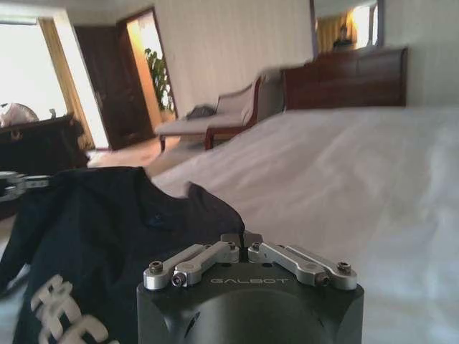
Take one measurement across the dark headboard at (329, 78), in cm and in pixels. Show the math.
Physical span ≈ 109.5 cm
Opposite edges: (284, 80), (405, 76)
Apparent span = √((405 − 284)² + (80 − 76)²) = 121 px
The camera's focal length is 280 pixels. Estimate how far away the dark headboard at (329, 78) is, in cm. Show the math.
Distance from the camera = focal length × physical span ÷ apparent span = 280 × 109.5 ÷ 121 = 253.4 cm
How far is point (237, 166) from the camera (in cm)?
84.9
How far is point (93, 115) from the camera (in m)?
4.612
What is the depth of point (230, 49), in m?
3.678
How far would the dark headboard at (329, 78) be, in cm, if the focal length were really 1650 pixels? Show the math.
Distance from the camera = focal length × physical span ÷ apparent span = 1650 × 109.5 ÷ 121 = 1493.2 cm
